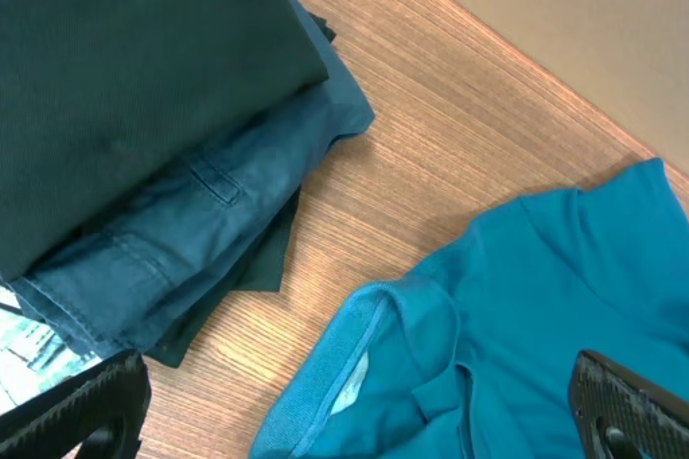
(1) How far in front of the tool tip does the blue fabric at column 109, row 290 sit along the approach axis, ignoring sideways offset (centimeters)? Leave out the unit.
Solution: 9.3
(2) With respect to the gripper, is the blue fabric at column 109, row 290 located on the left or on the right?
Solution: left
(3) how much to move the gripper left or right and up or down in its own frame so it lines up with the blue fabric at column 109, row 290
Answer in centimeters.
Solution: left: 11.6 / down: 4.5
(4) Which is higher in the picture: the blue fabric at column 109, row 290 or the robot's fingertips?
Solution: the blue fabric at column 109, row 290
